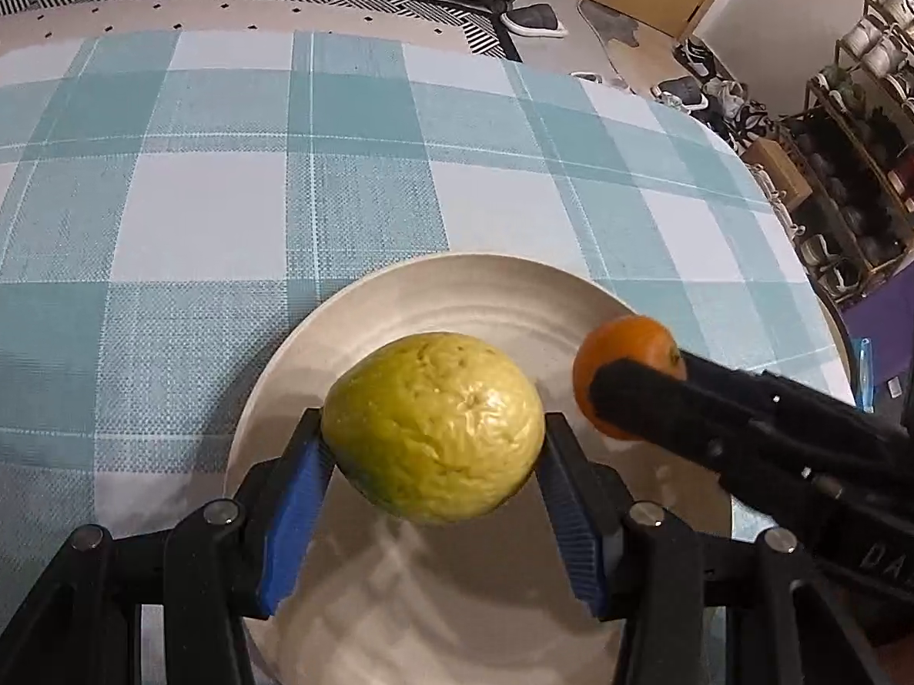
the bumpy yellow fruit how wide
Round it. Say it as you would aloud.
two inches

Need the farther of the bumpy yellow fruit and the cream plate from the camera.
the cream plate

